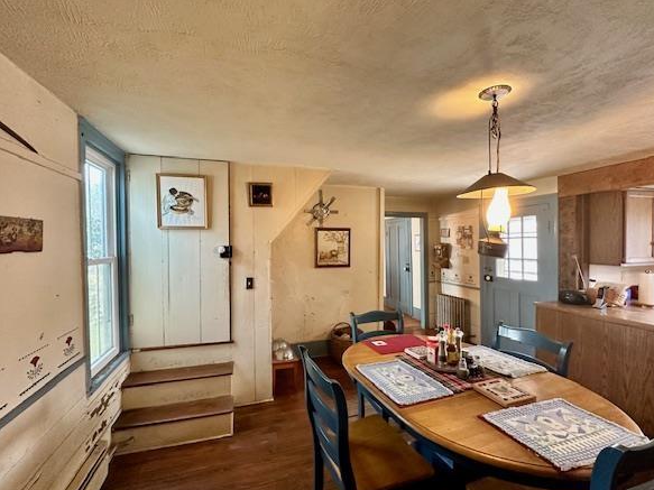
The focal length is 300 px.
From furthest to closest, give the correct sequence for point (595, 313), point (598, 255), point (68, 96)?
point (598, 255) → point (595, 313) → point (68, 96)

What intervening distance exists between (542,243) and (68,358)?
14.4 ft

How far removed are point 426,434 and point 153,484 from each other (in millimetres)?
1841

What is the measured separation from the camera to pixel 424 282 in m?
5.20

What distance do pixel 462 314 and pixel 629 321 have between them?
7.33 feet

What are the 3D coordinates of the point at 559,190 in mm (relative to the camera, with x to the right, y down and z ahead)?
(2554, -603, 3408)

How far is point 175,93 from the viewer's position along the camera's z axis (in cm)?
150

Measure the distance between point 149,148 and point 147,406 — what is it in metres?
2.04

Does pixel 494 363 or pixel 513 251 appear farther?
pixel 513 251

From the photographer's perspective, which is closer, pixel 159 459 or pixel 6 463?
pixel 6 463

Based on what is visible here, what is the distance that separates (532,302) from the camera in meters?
3.68

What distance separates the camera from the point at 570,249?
330 cm

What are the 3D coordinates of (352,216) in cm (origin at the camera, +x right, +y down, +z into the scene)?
(34, -37, 410)

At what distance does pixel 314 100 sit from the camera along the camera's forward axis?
1.58 m

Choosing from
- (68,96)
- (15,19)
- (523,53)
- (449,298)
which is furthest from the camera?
(449,298)

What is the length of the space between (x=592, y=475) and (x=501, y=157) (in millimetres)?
2490

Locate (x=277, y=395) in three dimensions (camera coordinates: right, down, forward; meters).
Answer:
(-0.49, 1.49, 3.00)

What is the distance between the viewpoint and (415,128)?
1.97 m

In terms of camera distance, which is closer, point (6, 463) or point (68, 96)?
point (6, 463)

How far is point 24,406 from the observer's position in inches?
49.0

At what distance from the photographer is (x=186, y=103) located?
5.29 feet

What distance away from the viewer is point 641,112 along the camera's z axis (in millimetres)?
1772

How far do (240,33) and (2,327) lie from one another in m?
1.43
